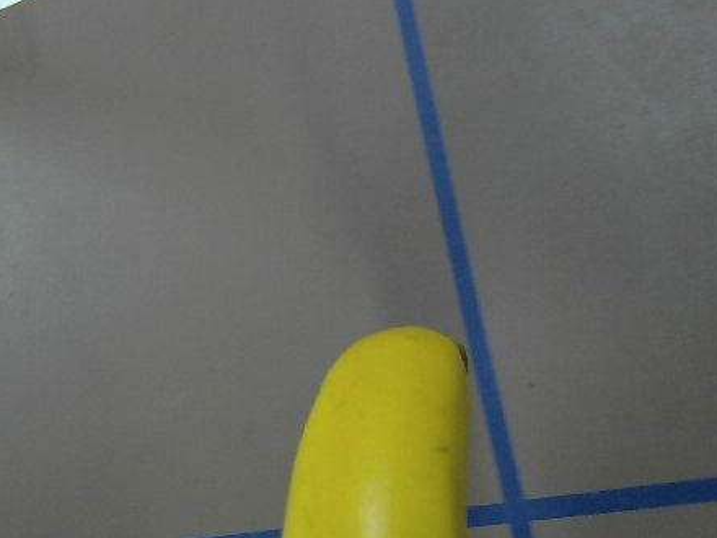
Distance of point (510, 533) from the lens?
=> About 360mm.
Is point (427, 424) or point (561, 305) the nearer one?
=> Point (427, 424).
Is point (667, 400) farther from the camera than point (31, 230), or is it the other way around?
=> Point (31, 230).
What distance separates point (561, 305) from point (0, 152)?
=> About 417mm.
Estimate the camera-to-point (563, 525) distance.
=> About 351mm.
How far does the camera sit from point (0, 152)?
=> About 545mm.
